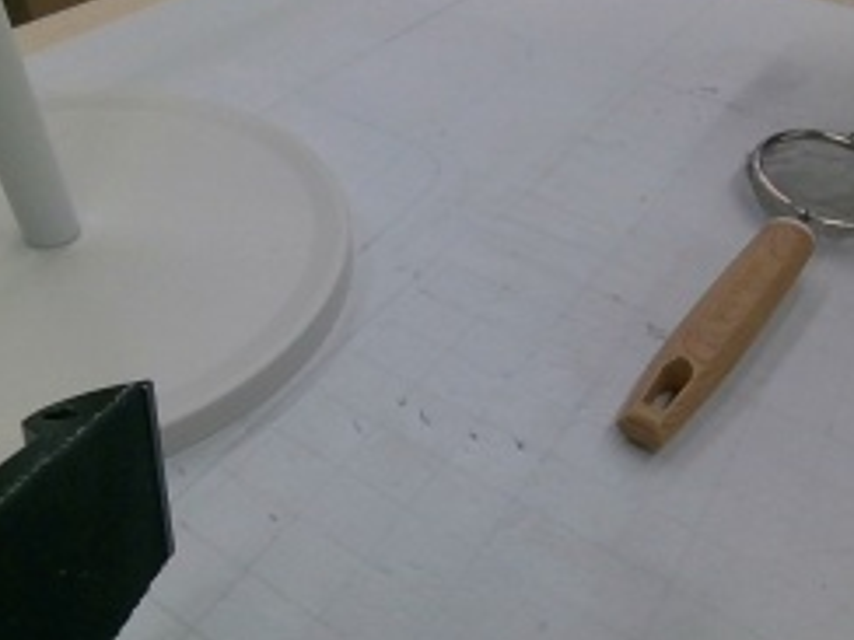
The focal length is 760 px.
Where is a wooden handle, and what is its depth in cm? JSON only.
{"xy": [708, 340], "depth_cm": 24.7}
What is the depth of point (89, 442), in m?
0.08
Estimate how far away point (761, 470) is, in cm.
23.4
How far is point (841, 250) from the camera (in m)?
0.32
